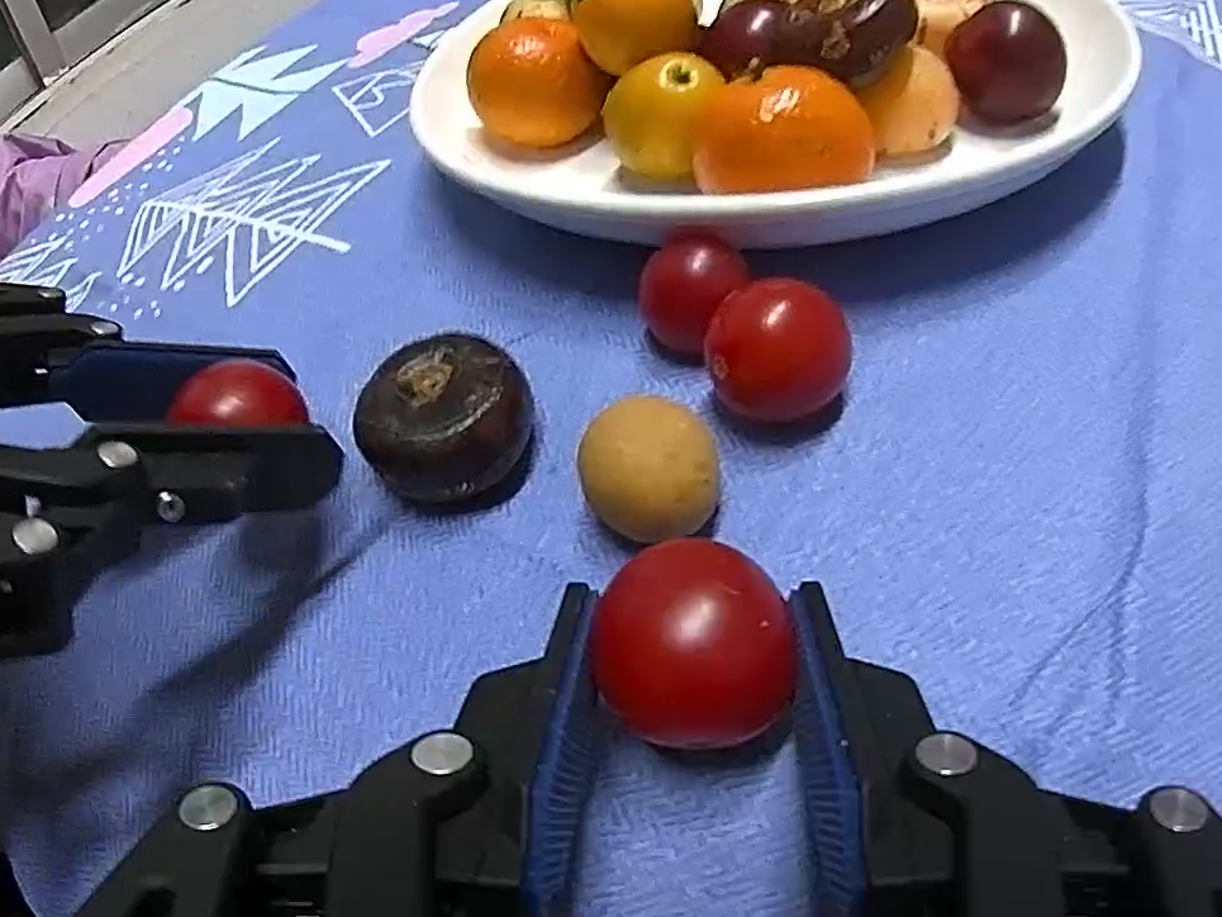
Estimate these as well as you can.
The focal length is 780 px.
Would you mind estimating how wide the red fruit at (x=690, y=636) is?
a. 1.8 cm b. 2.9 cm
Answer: b. 2.9 cm
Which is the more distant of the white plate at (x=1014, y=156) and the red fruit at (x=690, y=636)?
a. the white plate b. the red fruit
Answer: a. the white plate
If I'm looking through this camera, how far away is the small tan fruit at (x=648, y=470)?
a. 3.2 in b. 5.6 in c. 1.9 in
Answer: b. 5.6 in
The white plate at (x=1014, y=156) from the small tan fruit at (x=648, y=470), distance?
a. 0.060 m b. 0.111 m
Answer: b. 0.111 m
